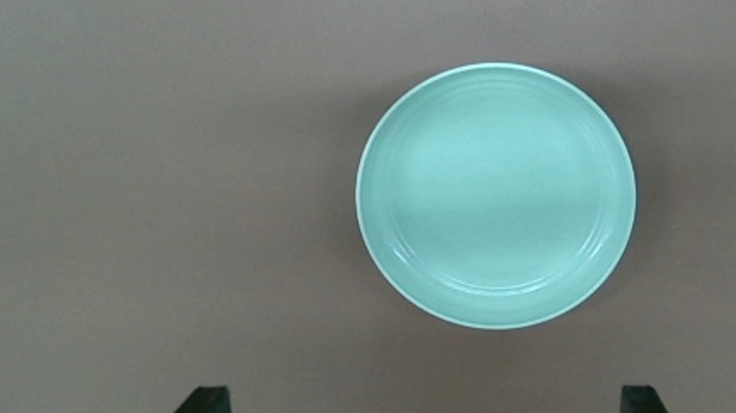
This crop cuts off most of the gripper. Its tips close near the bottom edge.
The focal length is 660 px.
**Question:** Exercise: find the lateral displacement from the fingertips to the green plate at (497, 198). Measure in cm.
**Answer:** Close to 3.0 centimetres right.

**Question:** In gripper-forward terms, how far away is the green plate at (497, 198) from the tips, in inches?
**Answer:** About 12.7 inches, forward only.

